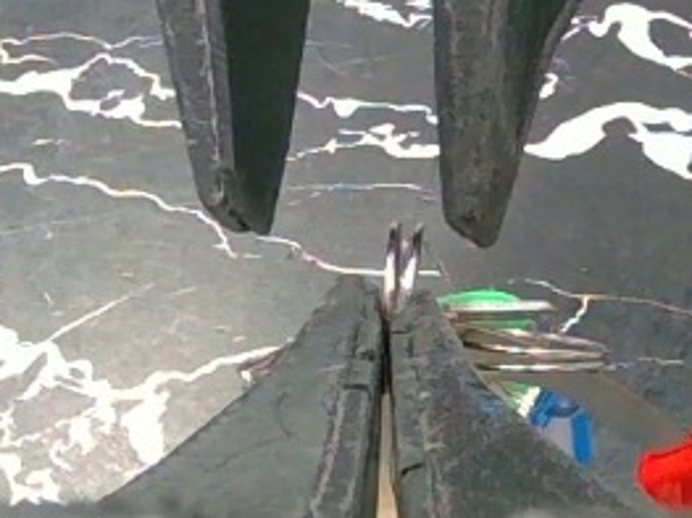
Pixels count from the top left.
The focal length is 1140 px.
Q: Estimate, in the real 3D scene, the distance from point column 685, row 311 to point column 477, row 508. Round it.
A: 23 cm
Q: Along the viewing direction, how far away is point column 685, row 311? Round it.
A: 29 cm
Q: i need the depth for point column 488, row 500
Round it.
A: 8 cm
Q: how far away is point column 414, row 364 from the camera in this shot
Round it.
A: 11 cm
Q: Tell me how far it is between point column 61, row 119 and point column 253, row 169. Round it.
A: 23 cm
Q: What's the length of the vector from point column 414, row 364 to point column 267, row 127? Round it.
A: 5 cm
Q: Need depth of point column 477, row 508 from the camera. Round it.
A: 8 cm
